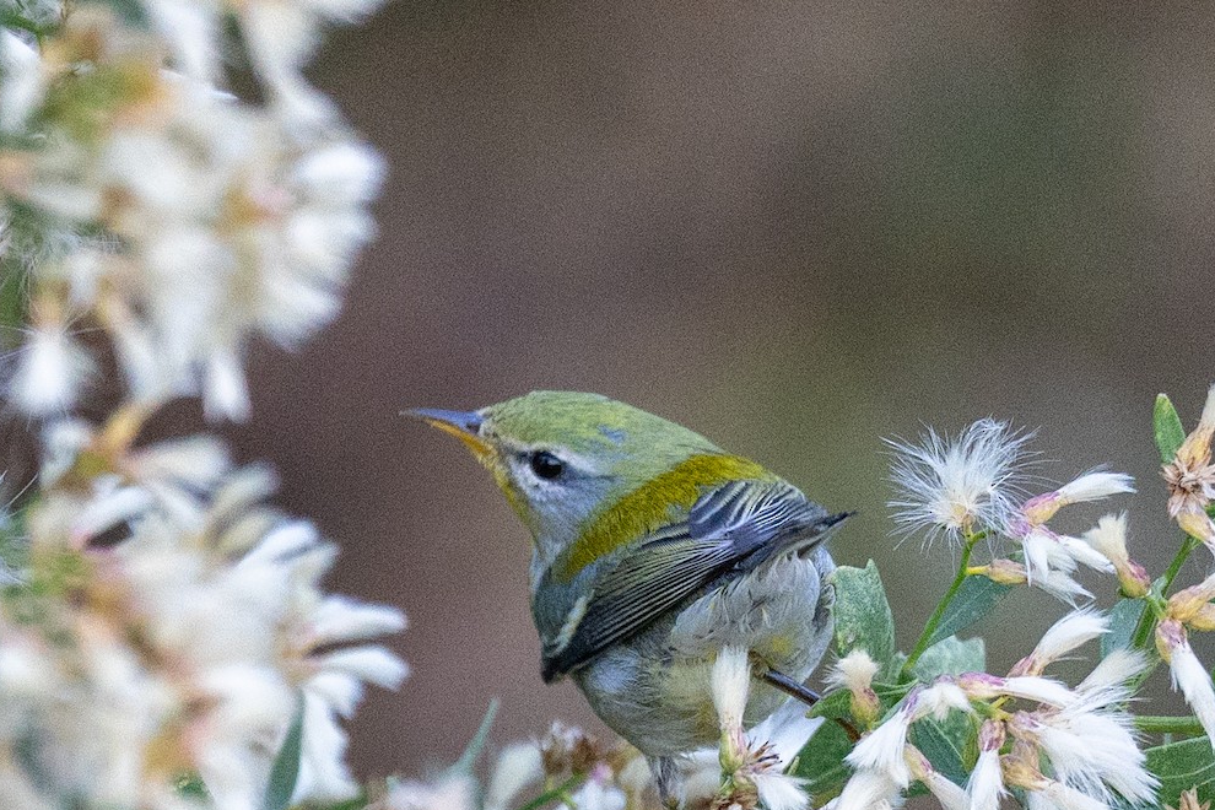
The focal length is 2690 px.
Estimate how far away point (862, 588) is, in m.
0.25
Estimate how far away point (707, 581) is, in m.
0.34
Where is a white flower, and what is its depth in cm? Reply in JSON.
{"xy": [956, 479], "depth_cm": 25.7}
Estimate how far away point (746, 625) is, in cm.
33.6
